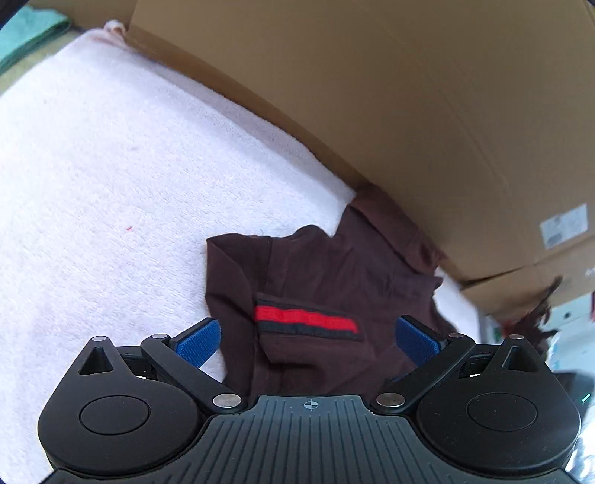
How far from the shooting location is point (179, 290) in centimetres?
17.5

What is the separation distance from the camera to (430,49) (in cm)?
17.4

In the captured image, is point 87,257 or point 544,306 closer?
point 87,257

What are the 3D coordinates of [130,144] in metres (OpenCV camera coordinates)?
(-0.144, -0.092, 0.180)

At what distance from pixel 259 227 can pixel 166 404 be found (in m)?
0.193

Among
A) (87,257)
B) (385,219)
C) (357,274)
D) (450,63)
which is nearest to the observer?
(87,257)

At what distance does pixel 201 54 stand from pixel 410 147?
0.805 ft

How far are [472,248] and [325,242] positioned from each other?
276mm

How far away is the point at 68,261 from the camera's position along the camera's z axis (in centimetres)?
12.8

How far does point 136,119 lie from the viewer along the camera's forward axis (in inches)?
7.46

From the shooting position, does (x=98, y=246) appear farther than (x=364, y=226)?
No

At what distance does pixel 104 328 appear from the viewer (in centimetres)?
13.3

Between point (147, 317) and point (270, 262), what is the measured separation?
9.6cm

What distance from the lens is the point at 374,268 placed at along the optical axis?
0.298 m

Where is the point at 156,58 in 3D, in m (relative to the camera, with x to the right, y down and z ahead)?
(-0.168, -0.222, 0.217)

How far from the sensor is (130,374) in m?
0.064

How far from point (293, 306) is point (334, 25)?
0.784 feet

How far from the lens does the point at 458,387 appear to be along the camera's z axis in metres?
0.061

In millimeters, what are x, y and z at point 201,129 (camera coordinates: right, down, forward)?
(-101, -122, 231)

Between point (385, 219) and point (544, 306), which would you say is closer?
point (385, 219)

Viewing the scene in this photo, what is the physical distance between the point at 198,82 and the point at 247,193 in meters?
0.151

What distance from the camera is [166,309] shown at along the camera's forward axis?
164 mm

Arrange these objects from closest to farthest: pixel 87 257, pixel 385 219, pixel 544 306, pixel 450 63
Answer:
pixel 87 257 < pixel 450 63 < pixel 385 219 < pixel 544 306
